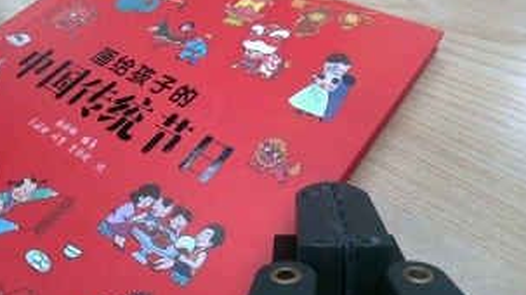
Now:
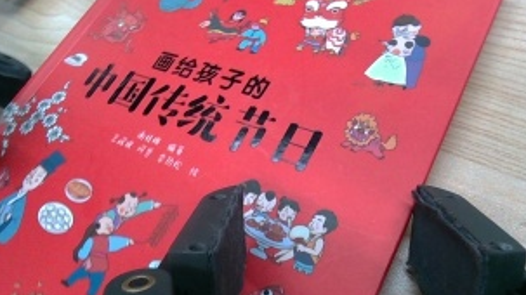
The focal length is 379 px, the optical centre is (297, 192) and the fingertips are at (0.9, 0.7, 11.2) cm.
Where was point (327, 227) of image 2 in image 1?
[213, 242]
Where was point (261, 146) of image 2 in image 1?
[172, 153]
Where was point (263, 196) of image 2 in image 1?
[159, 202]
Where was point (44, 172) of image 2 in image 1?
out of view
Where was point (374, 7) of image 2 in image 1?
[312, 42]
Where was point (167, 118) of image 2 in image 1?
[90, 111]
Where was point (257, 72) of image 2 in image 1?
[189, 82]
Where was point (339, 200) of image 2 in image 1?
[232, 217]
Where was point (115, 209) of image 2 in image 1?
[10, 191]
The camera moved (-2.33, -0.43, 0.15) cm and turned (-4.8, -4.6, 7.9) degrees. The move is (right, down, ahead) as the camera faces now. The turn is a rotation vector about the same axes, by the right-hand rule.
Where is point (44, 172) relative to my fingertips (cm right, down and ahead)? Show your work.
Same point in image 1: out of view, so can't triangulate
Estimated depth: about 14.2 cm
Right of the camera = (x - centre x) * depth / focal length = (44 - 297) * 14.2 / 379 = -9.5 cm
Down from the camera = (y - centre y) * depth / focal length = (172 - 192) * 14.2 / 379 = -0.7 cm
From the fingertips = (right, down, depth) - fingertips = (-9.5, -0.7, 14.2) - (0.9, 0.7, 11.2) = (-10.4, -1.4, 3.0) cm
If I closed now, would that point be between the fingertips? no
